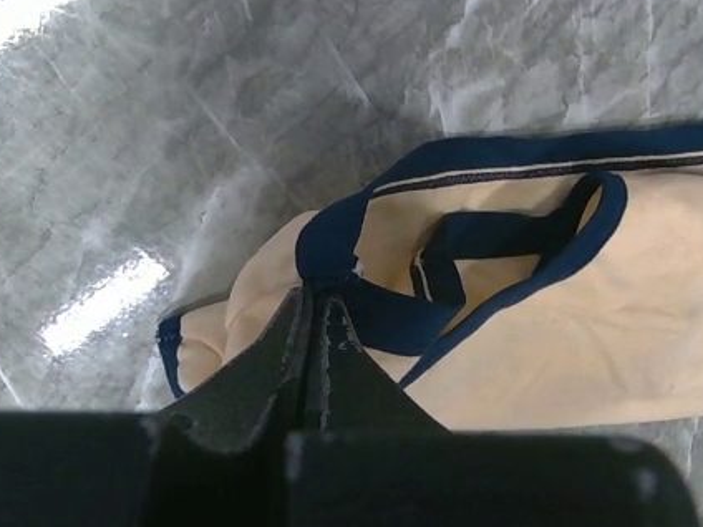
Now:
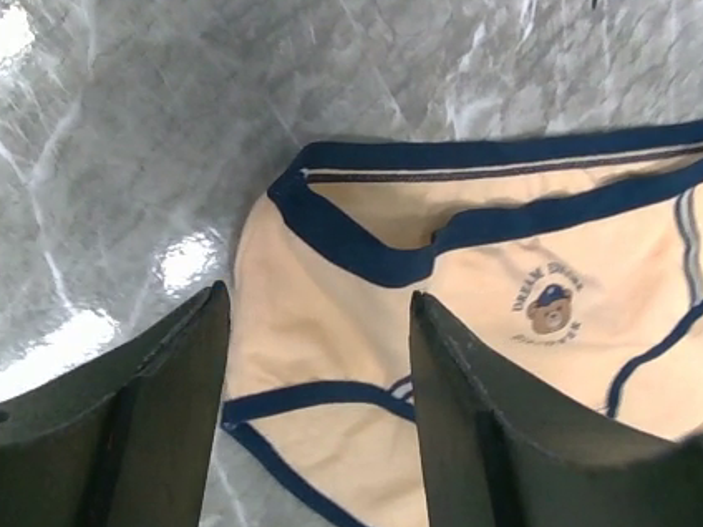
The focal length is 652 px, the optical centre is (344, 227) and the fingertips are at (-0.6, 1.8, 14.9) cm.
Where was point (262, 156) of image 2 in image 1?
[192, 162]
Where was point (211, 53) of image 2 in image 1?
[115, 38]
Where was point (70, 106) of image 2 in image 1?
out of view
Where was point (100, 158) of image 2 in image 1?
out of view
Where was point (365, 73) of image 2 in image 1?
[319, 55]
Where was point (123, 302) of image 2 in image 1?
[37, 333]
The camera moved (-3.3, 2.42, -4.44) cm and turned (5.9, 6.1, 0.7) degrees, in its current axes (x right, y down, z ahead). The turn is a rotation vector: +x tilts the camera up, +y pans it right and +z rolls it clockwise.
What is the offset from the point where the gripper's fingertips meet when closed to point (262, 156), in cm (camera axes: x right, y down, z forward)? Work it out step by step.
Same point in image 1: (192, 162)
Lens distortion: small
With the camera's turn undone = (192, 162) rotated by (-5.9, -6.1, -0.7) degrees = (117, 231)
Disparity in x = 117 − 262 = -145 px
Pixels from centre = 117 − 344 = -227 px
Depth = (focal length × move right − pixels from centre × move ahead) / disparity = (652 × (-3.3) − (-227) × (-4.44)) / (-145) = (-2151.6 − 1007.88) / (-145) = -3159.48 / (-145) = 21.8 cm
Right of the camera = (x − centre x) × depth / focal length = (262 − 344) × 21.8 / 652 = -2.7 cm
Down from the camera = (y − centre y) × depth / focal length = (156 − 227) × 21.8 / 652 = -2.4 cm
From the fingertips = (right, down, depth) − fingertips = (-2.7, -2.4, 21.8) − (-0.6, 1.8, 14.9) = (-2.1, -4.2, 6.9) cm
Between the fingers? no
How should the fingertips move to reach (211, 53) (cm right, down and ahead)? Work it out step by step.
Same point in image 1: (115, 38)
Lens distortion: small
With the camera's turn undone = (115, 38) rotated by (-5.9, -6.1, -0.7) degrees = (38, 106)
Disparity in x = 38 − 211 = -173 px
Pixels from centre = 38 − 344 = -306 px
Depth = (focal length × move right − pixels from centre × move ahead) / disparity = (652 × (-3.3) − (-306) × (-4.44)) / (-173) = (-2151.6 − 1358.64) / (-173) = -3510.24 / (-173) = 20.3 cm
Right of the camera = (x − centre x) × depth / focal length = (211 − 344) × 20.3 / 652 = -4.1 cm
Down from the camera = (y − centre y) × depth / focal length = (53 − 227) × 20.3 / 652 = -5.4 cm
From the fingertips = (right, down, depth) − fingertips = (-4.1, -5.4, 20.3) − (-0.6, 1.8, 14.9) = (-3.5, -7.2, 5.4) cm
Between the fingers? no
